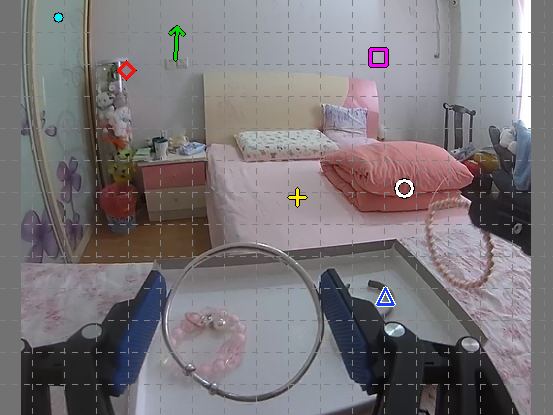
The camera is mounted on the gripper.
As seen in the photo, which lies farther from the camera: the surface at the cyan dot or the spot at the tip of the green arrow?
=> the spot at the tip of the green arrow
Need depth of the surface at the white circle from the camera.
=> approx. 115cm
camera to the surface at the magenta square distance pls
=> approx. 218cm
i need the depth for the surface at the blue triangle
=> approx. 31cm
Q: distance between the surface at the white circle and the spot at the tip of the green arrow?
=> approx. 183cm
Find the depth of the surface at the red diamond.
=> approx. 165cm
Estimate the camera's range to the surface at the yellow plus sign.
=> approx. 131cm
